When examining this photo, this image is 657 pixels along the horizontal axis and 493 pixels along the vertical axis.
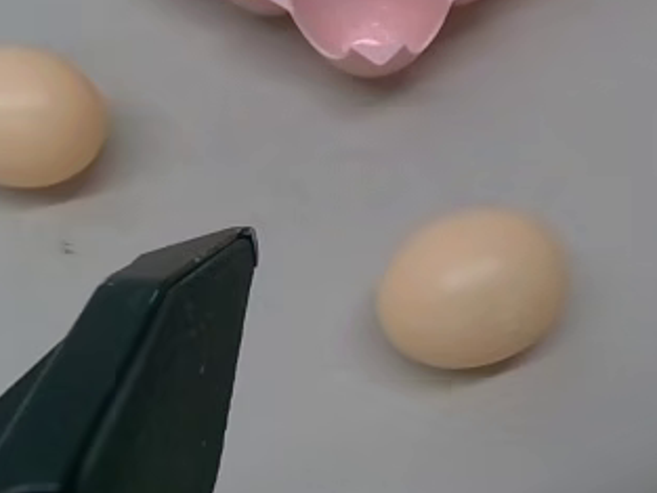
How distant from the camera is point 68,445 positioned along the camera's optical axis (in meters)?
0.064

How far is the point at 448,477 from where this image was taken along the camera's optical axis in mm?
189

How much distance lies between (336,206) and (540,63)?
3.65 inches

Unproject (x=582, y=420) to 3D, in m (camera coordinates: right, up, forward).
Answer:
(0.061, -0.042, 0.195)

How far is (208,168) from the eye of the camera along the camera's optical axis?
0.813ft

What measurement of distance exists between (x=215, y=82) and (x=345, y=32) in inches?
1.76

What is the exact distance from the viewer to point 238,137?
25.5cm

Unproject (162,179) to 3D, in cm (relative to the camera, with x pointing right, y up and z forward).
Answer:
(-4.7, 1.9, 24.6)

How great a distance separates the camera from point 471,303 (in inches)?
7.45

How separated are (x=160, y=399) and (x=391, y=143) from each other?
186 millimetres

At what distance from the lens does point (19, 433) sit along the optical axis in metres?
0.067

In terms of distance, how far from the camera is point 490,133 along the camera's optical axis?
0.833 ft

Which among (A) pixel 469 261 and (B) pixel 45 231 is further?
(B) pixel 45 231

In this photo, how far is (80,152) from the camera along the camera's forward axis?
0.780 feet

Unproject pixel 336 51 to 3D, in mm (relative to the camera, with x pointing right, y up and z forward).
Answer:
(3, 61, 260)

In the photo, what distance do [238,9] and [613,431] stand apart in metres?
0.191

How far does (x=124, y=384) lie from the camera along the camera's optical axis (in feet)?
0.226

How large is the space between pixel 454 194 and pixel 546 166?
0.031 metres

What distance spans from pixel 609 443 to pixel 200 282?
0.139 metres

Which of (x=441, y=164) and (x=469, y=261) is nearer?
(x=469, y=261)
